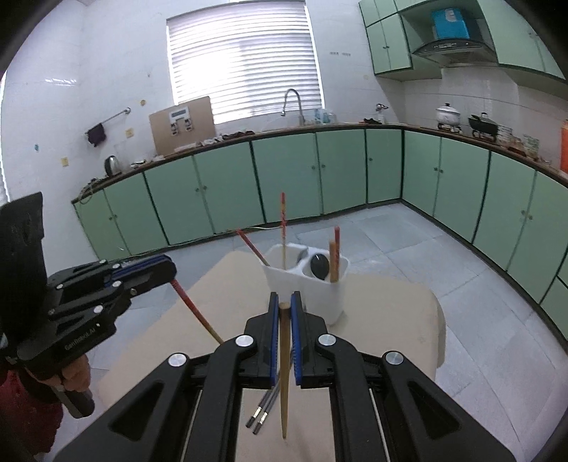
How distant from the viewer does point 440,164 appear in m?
1.262

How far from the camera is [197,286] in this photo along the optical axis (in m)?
0.529

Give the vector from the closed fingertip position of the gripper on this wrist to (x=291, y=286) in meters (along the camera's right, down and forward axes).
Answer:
(0.012, 0.040, 0.239)

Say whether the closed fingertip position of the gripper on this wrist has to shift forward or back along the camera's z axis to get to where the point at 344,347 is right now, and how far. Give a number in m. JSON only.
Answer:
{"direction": "back", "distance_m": 0.056}

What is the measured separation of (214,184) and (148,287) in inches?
60.08

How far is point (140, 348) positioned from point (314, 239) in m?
1.348

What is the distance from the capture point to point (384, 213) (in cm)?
179.9

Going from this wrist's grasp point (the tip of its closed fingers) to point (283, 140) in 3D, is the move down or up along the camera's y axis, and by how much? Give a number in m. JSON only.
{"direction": "up", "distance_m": 0.766}

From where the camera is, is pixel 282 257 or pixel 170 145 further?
pixel 170 145

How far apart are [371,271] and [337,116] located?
1.594m

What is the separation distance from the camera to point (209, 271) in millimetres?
576

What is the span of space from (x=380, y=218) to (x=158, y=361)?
1.801m

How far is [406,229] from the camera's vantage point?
4.989 ft

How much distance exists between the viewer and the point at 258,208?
5.546ft

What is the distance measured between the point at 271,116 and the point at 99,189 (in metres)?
1.677

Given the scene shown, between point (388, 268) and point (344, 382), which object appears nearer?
point (344, 382)

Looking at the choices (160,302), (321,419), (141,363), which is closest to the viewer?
(321,419)

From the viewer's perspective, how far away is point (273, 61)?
5.013 feet

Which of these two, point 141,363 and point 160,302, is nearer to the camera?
point 141,363

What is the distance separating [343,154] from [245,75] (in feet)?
3.843

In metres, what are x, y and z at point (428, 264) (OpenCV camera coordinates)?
(0.902, 0.138, 1.148)

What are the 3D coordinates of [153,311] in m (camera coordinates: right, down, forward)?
(-0.802, 0.424, 1.116)

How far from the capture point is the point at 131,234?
5.078ft

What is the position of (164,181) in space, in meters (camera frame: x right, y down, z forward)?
(-0.897, -0.454, 1.425)

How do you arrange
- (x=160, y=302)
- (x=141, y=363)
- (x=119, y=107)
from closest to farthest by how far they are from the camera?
1. (x=141, y=363)
2. (x=160, y=302)
3. (x=119, y=107)

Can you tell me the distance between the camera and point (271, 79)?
1624 mm

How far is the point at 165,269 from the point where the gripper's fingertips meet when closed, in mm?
91
